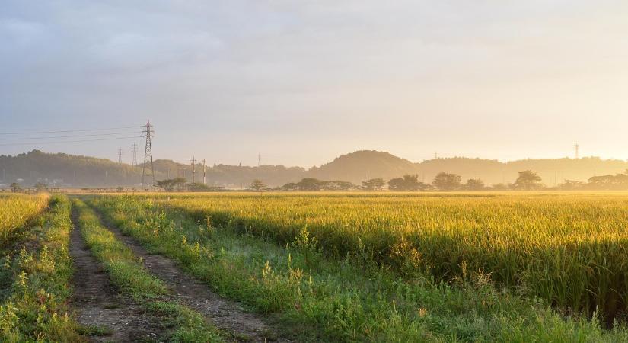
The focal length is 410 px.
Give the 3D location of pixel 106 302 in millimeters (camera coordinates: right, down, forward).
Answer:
(-4218, 2660, 8352)

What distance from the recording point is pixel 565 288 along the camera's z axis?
794cm

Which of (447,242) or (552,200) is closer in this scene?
(447,242)

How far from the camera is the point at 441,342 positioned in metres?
5.66

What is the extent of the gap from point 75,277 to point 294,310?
6494 millimetres

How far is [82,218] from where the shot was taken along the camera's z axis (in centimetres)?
2528

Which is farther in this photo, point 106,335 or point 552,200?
point 552,200

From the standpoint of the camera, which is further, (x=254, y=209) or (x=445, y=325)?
(x=254, y=209)

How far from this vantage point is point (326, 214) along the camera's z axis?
2008cm

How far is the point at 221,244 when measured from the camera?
1548cm

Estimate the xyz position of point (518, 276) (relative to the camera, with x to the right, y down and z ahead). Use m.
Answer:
(4.14, 2.11, 8.28)

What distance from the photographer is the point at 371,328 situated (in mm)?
6320

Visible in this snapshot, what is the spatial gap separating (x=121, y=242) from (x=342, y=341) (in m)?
13.4

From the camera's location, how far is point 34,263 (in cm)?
1047

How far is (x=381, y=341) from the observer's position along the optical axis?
5918 mm

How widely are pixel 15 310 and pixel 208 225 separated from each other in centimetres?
1312

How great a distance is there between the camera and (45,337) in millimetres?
6207

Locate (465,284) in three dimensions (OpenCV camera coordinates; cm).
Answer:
(301, 225, 815)

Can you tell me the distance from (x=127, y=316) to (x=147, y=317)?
1.28 ft

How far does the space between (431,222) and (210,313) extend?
8.78 meters

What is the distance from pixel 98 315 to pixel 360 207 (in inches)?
787

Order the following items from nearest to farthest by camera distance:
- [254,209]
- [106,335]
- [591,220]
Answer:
[106,335], [591,220], [254,209]

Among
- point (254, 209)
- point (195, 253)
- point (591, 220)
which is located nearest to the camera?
point (195, 253)
